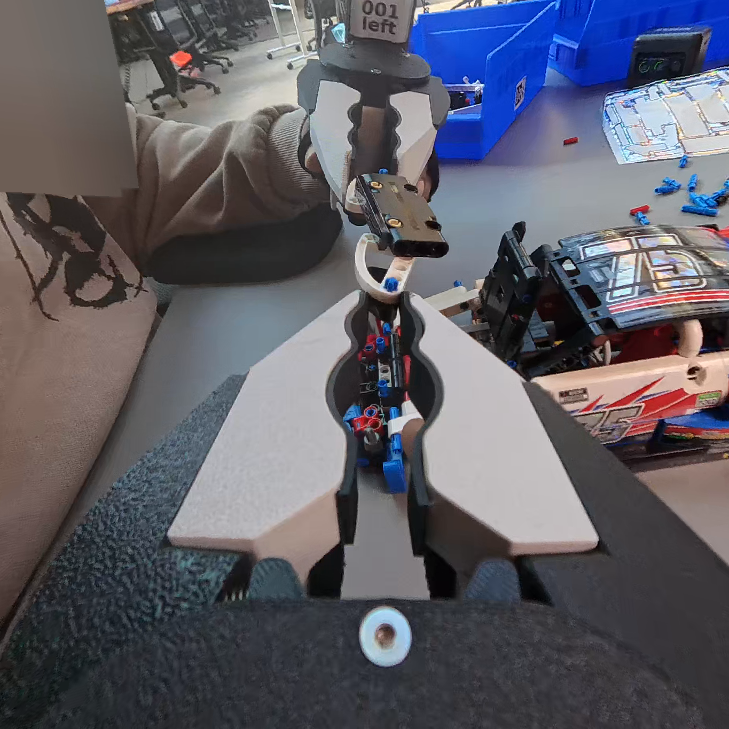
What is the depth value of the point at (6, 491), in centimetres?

22.5 centimetres

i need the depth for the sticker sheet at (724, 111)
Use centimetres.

39.4 centimetres

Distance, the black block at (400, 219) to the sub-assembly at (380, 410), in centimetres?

10.3 centimetres

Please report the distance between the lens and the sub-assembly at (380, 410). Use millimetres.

224 millimetres

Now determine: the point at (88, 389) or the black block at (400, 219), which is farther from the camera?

the point at (88, 389)

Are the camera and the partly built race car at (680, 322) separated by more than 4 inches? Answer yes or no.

yes

